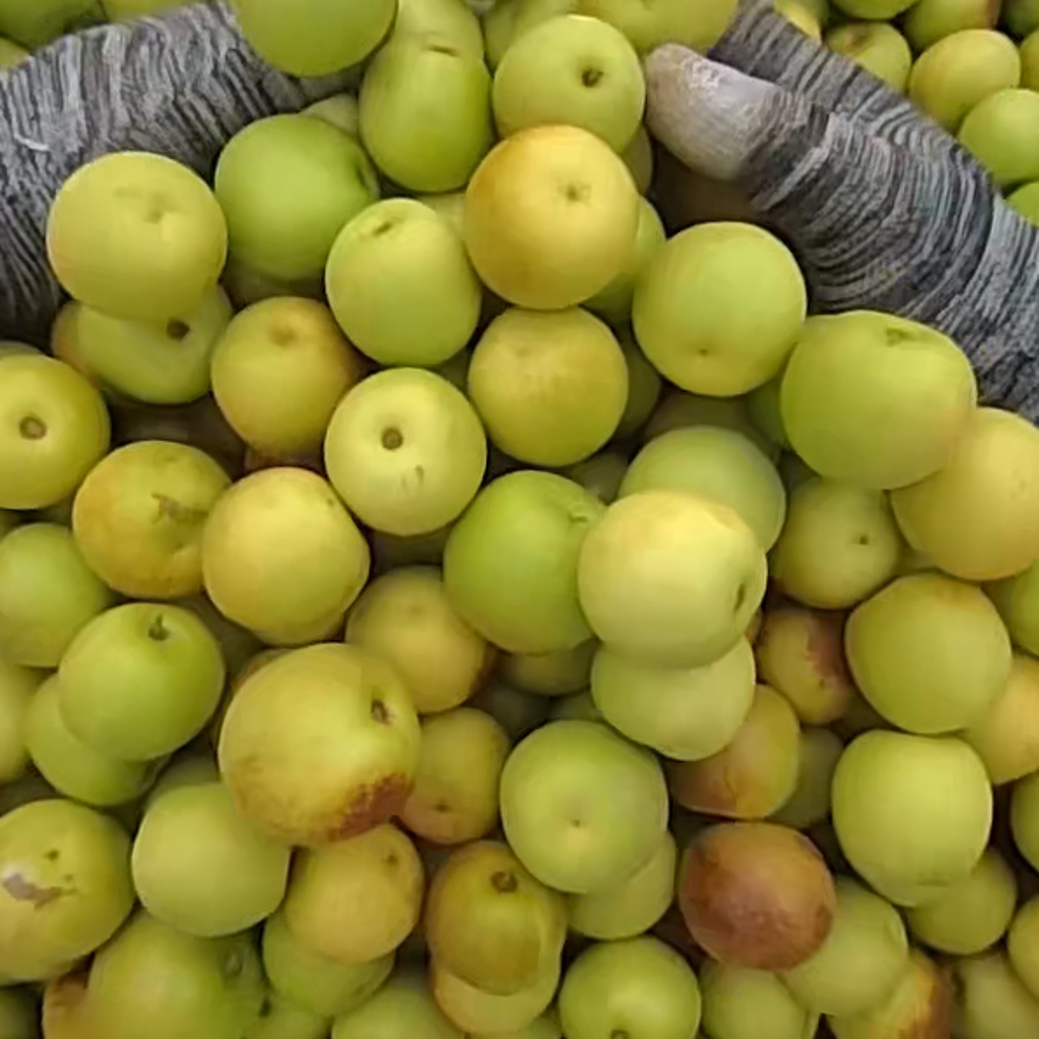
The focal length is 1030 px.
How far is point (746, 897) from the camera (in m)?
0.222
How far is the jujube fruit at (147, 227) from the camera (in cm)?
19.9
